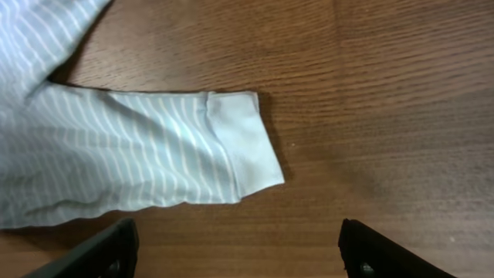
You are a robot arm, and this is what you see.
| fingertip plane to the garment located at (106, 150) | 0.108 metres. |
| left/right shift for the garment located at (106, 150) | 0.113 metres left. |
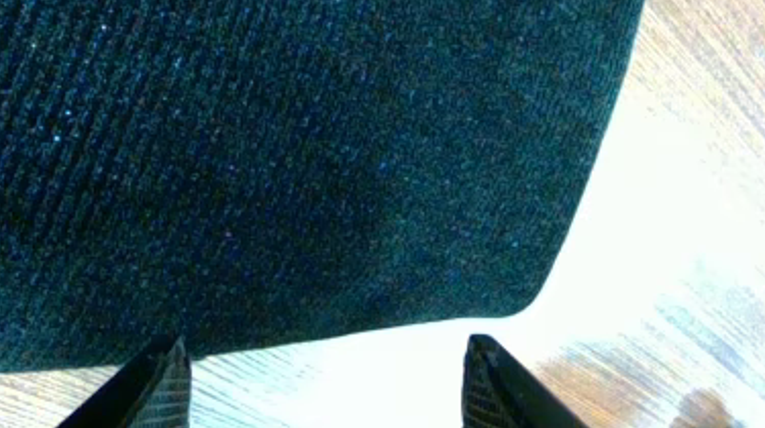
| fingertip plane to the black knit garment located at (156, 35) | 0.031 metres. |
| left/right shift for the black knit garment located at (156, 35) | 0.027 metres left. |
